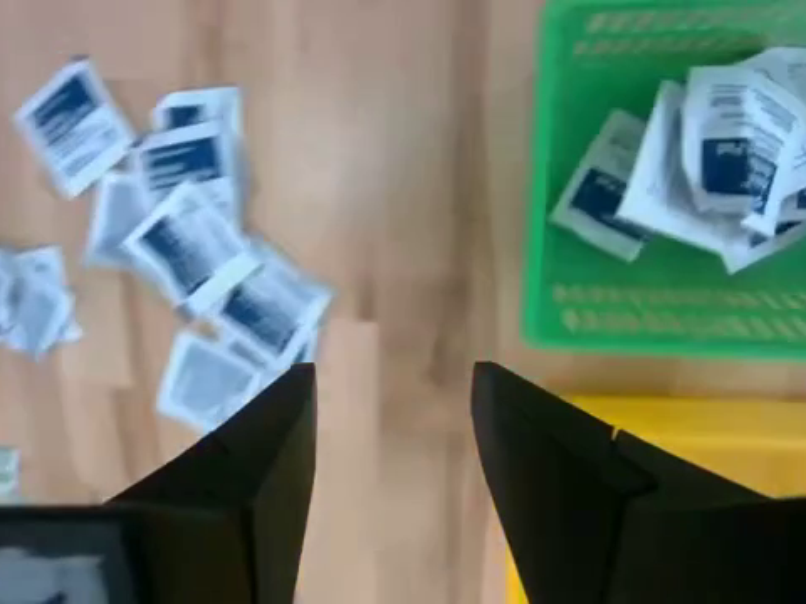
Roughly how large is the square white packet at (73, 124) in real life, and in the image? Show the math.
Actual span ≈ 5.0 cm
Edges: (46, 83), (105, 172)
Span in the image = sqrt((105 - 46)^2 + (172 - 83)^2) = 107 px
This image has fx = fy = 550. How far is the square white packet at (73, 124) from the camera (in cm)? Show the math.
Distance from the camera = focal length * actual span / span in the image = 550 * 5.0 / 107 = 25.7 cm
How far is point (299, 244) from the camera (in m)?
0.256
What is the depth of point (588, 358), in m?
0.245
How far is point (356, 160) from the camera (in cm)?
24.1
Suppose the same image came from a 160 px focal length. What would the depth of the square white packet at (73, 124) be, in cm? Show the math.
Distance from the camera = focal length * actual span / span in the image = 160 * 5.0 / 107 = 7.5 cm
